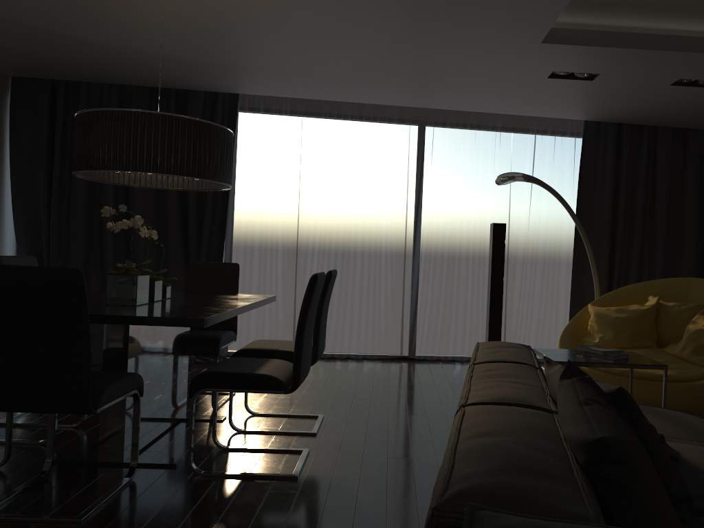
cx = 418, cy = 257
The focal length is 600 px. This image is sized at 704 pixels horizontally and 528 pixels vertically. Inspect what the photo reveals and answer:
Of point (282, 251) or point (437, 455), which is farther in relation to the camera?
point (282, 251)

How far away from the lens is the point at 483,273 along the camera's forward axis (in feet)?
21.0

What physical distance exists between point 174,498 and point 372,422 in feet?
4.94

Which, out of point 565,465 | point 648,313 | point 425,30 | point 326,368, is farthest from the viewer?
point 326,368

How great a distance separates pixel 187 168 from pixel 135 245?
3.02 meters

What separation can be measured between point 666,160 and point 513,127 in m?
1.60

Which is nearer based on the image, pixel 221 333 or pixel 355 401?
pixel 221 333

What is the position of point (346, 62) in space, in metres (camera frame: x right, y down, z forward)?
(-0.53, -1.46, 4.52)

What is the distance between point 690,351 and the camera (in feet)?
13.6

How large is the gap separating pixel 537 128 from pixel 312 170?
95.6 inches

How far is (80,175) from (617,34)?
11.1 feet

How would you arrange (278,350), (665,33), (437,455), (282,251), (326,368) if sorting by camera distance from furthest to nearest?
(282,251) > (326,368) > (665,33) > (278,350) > (437,455)

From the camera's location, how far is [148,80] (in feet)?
17.3

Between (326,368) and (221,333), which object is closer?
(221,333)

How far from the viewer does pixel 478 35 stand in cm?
387

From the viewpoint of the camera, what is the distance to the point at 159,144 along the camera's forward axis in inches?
117

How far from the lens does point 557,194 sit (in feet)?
16.7

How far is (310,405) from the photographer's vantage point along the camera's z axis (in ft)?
13.8

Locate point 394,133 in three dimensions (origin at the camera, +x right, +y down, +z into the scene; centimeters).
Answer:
(-25, -129, 623)

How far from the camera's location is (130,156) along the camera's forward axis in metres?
2.94

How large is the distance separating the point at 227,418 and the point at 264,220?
105 inches

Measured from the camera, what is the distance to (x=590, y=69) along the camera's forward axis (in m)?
4.43

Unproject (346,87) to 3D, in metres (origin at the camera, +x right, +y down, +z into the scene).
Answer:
(-0.62, -1.47, 5.21)
